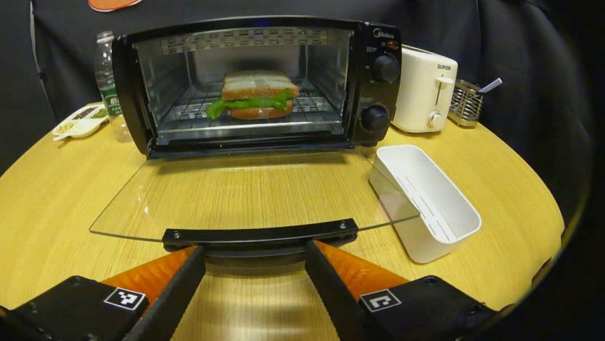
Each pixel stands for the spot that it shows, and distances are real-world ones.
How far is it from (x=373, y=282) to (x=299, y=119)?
0.231 m

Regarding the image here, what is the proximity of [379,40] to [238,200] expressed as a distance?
249 mm

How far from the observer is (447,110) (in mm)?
331

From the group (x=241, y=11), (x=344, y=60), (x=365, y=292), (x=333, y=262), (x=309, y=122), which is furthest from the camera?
(x=241, y=11)

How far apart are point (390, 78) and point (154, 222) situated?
30.7 centimetres

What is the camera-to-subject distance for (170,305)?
74mm

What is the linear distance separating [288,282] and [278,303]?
23 mm

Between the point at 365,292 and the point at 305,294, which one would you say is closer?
the point at 365,292

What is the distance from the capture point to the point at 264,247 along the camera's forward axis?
15.0 centimetres

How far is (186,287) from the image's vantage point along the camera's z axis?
0.097 meters

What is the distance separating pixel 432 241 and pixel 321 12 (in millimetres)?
667

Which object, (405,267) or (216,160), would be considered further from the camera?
(216,160)

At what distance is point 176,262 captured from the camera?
109 mm

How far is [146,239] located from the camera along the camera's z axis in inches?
6.75

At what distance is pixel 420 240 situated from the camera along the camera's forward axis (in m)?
0.168

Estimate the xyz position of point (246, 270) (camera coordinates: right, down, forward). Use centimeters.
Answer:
(-4.2, 9.6, 16.9)

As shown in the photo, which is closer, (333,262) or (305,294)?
(333,262)

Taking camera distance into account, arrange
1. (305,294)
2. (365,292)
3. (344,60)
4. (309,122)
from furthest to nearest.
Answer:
(309,122) > (344,60) > (305,294) > (365,292)

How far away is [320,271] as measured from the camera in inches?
4.82

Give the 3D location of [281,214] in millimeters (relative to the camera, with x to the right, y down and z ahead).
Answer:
(-20, 50, 222)

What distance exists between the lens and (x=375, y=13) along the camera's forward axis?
513 millimetres

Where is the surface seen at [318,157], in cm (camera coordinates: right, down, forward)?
(2.1, -2.0, 30.4)
